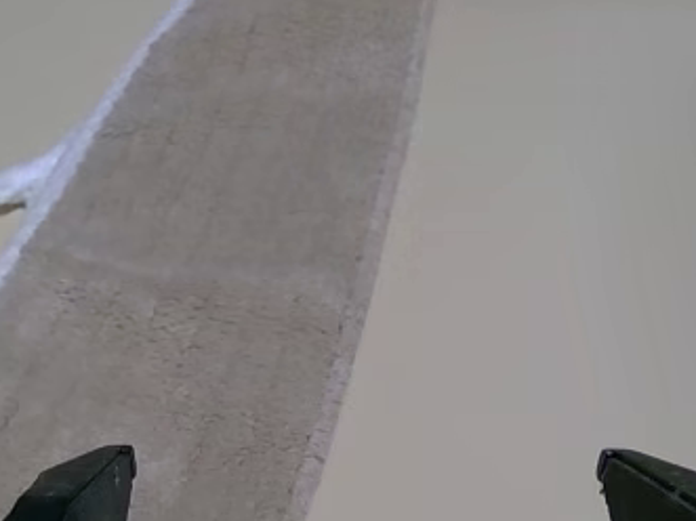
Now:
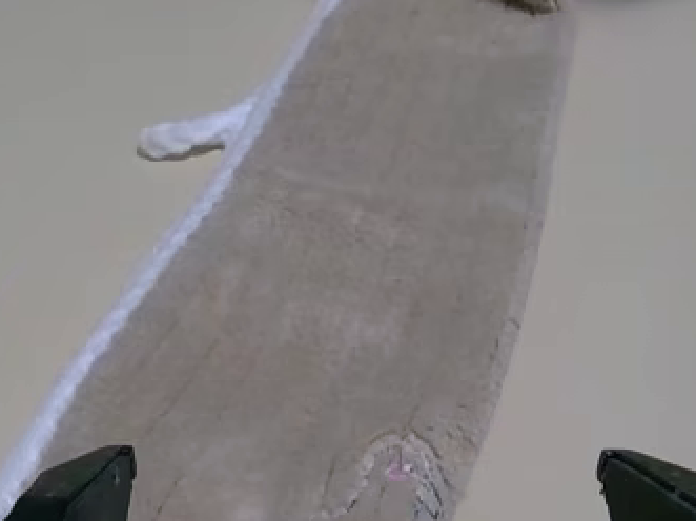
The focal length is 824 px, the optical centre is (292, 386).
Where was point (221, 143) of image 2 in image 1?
[23, 202]
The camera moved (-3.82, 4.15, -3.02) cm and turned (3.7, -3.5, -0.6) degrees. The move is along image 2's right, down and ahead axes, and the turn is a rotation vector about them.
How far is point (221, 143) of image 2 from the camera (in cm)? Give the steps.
Same point in image 1: (23, 202)
Lens distortion: small
With the camera's turn undone = (23, 202) rotated by (-3.7, 3.5, 0.6) degrees = (82, 257)
Parallax in x = 82 - 221 = -139 px
Pixels from centre = 82 - 292 = -210 px
Depth = (focal length * move right - pixels from centre * move ahead) / parallax = (824 * (-3.82) - (-210) * (-3.02)) / (-139) = (-3147.68 - 634.2) / (-139) = -3781.88 / (-139) = 27.2 cm
